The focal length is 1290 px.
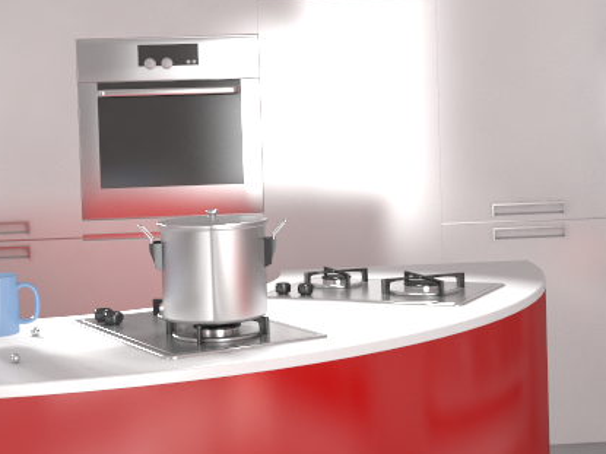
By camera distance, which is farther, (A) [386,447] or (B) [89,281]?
(B) [89,281]

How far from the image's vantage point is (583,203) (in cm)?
441

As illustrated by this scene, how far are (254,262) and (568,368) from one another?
252 centimetres

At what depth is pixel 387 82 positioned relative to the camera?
170 inches

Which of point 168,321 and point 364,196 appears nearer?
point 168,321

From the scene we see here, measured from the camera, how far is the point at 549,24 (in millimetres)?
4344

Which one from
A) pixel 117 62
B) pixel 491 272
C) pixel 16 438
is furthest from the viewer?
pixel 117 62

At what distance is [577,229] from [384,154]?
2.34ft

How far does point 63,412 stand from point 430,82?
2630mm

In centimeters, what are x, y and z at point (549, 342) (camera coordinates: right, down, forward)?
(84, 39, 444)

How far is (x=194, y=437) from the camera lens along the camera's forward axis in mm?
2005

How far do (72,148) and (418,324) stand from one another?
2216mm

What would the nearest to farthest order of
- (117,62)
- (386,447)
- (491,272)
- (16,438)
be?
(16,438), (386,447), (491,272), (117,62)

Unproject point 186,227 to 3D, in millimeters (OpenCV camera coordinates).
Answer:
(-192, -1, 2136)

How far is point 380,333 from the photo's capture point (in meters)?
2.23

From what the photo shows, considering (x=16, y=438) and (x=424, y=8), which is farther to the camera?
(x=424, y=8)

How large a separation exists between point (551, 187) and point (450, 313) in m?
2.07

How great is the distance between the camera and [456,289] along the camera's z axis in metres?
2.64

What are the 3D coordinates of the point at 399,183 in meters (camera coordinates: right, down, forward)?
(0.32, -0.15, 4.35)

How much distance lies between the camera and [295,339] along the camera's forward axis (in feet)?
7.14

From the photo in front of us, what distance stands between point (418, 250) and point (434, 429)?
6.95ft

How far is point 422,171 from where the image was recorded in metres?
4.36

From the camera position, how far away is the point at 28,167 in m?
4.25
